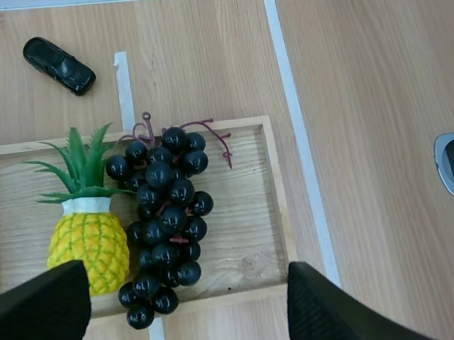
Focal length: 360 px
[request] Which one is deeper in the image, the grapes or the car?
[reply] the car
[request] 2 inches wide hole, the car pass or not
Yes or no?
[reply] yes
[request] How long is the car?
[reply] 2.8 inches
